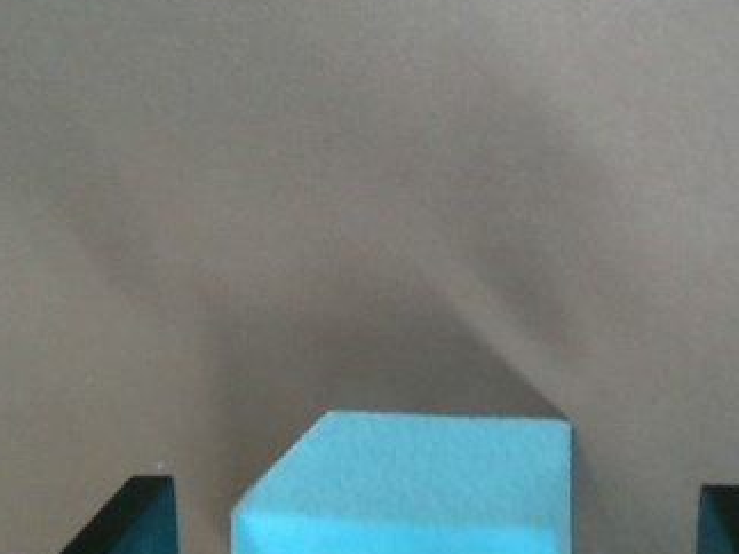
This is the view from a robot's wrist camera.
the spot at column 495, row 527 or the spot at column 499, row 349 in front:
spot at column 495, row 527
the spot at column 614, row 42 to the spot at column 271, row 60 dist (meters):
0.08
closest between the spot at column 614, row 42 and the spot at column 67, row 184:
spot at column 614, row 42
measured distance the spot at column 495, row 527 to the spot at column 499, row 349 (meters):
0.06
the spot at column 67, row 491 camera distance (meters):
0.24
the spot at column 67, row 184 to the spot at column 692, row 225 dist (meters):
0.15
